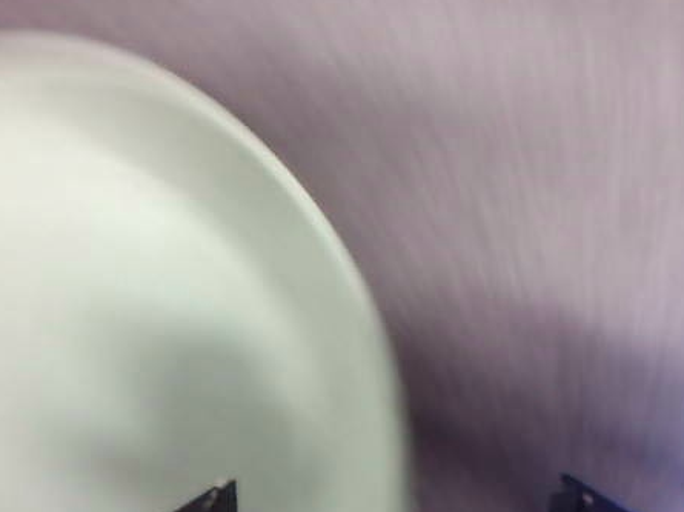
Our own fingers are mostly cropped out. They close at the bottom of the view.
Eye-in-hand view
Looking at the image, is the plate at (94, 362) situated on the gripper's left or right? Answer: left
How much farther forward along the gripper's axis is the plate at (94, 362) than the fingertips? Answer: about 67 millimeters
